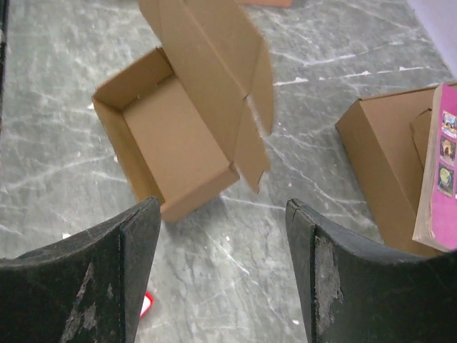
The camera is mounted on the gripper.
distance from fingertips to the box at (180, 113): 0.230m.
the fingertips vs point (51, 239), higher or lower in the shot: Higher.
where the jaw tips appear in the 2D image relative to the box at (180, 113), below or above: Below.
